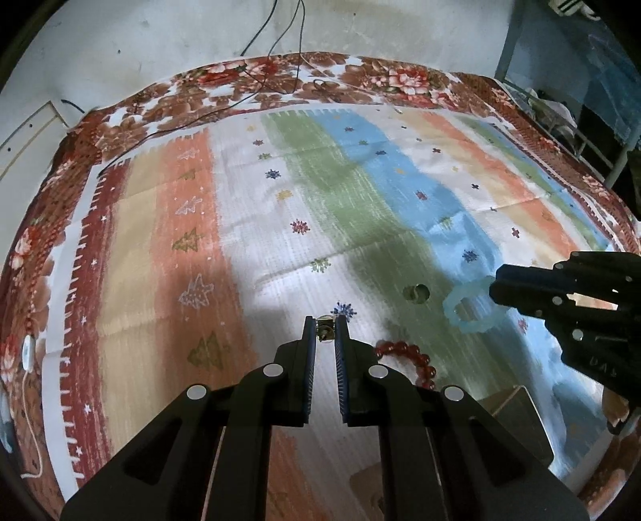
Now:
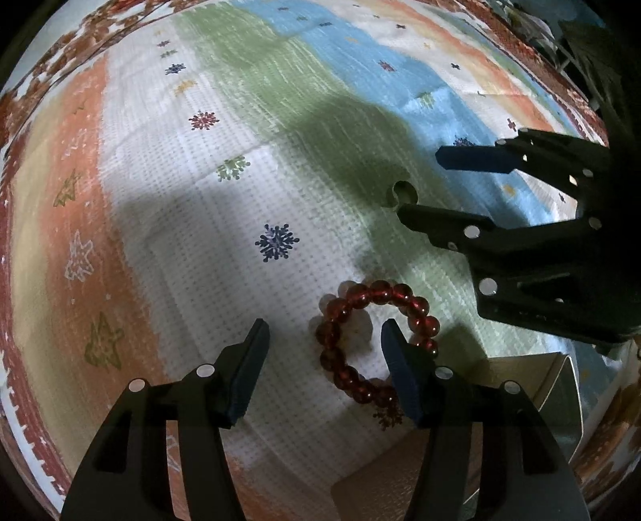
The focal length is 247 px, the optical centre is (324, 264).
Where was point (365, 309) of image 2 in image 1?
[390, 357]
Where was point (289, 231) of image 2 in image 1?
[351, 308]
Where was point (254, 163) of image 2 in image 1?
[333, 264]
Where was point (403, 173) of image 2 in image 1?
[422, 279]
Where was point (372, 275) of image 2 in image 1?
[397, 338]
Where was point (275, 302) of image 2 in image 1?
hidden
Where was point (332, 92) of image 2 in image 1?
[383, 218]
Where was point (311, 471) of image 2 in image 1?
[340, 459]
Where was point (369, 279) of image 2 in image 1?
[395, 340]
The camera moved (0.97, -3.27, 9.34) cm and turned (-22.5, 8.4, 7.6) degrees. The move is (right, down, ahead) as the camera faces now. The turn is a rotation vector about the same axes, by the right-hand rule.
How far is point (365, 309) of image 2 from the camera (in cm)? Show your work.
Same point in image 1: (390, 357)
Lens distortion: too large to triangulate
Estimated depth: about 13.2 cm
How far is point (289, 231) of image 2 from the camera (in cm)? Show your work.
Same point in image 1: (351, 308)
Lens distortion: small
With the camera's turn undone = (351, 308) rotated by (22.5, -8.4, -7.6) degrees = (313, 208)
Parallax in x = 313 - 289 = 24 px
Pixels from centre = 313 - 324 = -11 px
Depth = (focal length * move right - pixels from centre * move ahead) / parallax = (247 * 0.97 - (-11) * 9.34) / 24 = (239.59 - (-102.74)) / 24 = 342.33 / 24 = 14.3 cm
